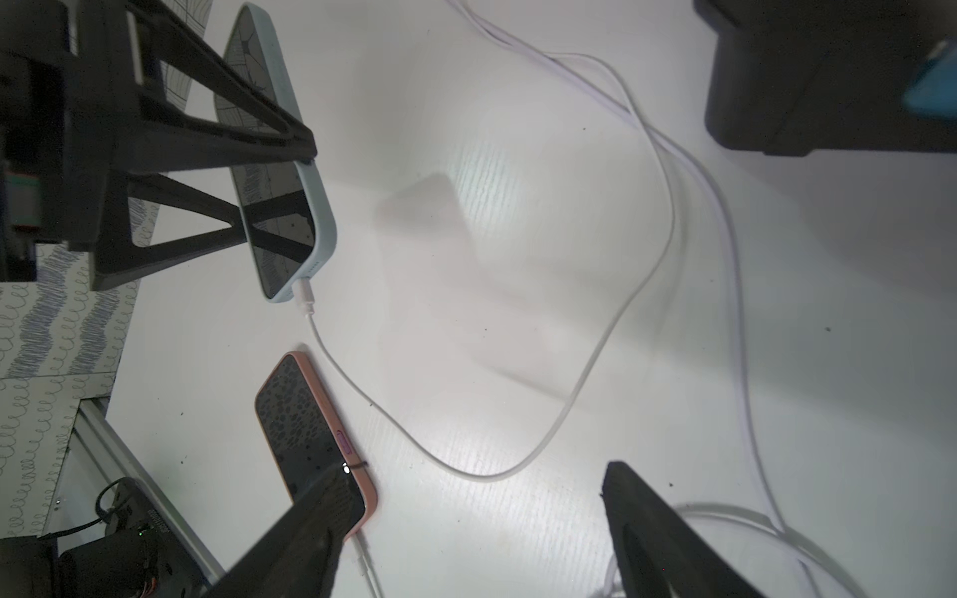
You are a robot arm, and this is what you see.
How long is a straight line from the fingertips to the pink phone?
24 cm.
